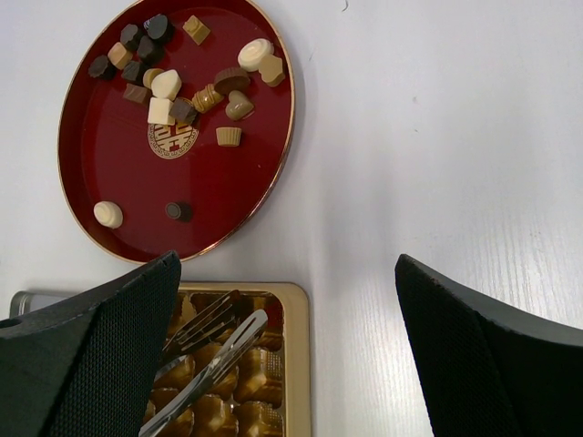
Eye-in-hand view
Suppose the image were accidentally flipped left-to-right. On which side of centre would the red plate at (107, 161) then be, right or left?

Right

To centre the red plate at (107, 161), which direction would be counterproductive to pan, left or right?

Right

